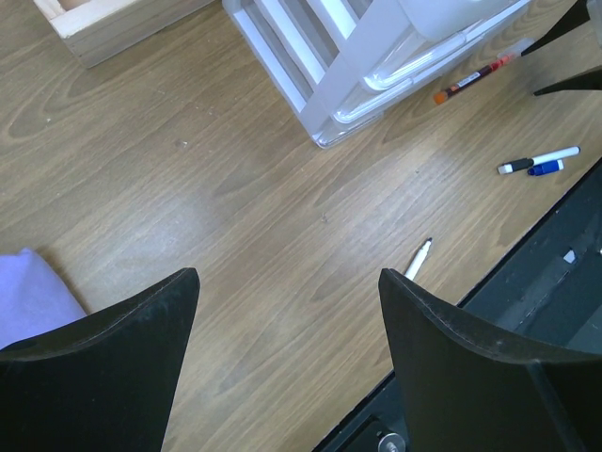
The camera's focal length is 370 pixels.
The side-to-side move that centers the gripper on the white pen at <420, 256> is 0.127 m to the right.
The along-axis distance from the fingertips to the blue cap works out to 0.238 m.
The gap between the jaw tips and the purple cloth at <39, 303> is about 0.240 m.
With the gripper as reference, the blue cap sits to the right.
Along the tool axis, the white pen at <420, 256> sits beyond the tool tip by 0.141 m.
